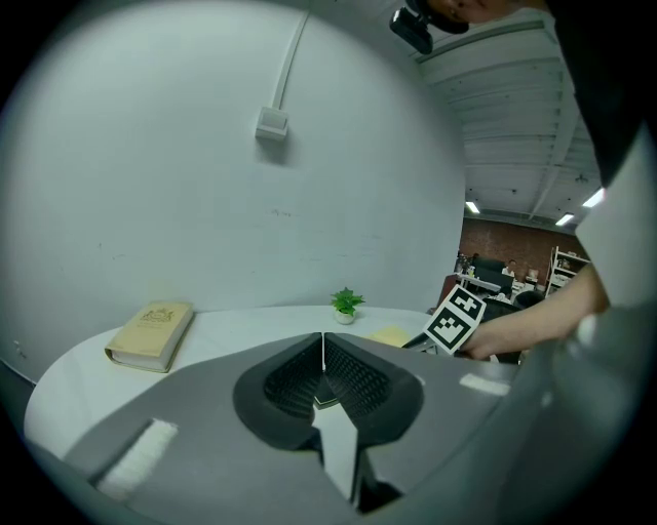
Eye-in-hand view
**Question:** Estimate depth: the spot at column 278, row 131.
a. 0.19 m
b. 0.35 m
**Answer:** b.

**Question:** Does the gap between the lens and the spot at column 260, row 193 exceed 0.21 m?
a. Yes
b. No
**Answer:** a.

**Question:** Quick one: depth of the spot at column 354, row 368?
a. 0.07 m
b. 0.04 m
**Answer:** a.

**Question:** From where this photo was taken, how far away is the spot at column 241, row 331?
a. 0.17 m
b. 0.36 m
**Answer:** b.

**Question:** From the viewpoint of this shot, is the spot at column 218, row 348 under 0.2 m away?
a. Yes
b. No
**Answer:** b.

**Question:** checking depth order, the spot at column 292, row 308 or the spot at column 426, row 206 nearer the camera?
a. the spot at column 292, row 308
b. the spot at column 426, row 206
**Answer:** a.

